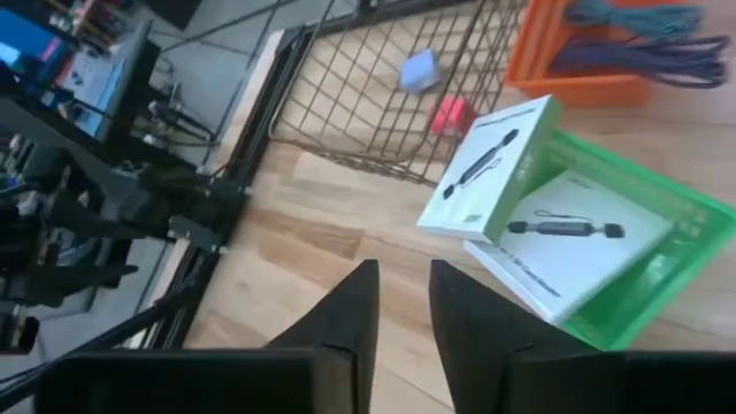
What distance is point <177, 242> from the camera at?
~71.8 centimeters.
Which one is closer to the lens, the lilac cube located at <416, 69> or the pink cube located at <451, 114>, in this image?
The pink cube.
Can you tell me which is farther away, point <533, 196> or the green basket located at <644, 289>?
Point <533, 196>.
Estimate the camera's range to point <170, 374>.
~3.6 centimeters.
Is point <365, 309> nearer the camera than point <292, 159> is?
Yep.
In terms of depth, which comes first from the camera: point <585, 321> or point <545, 185>?
Point <585, 321>.
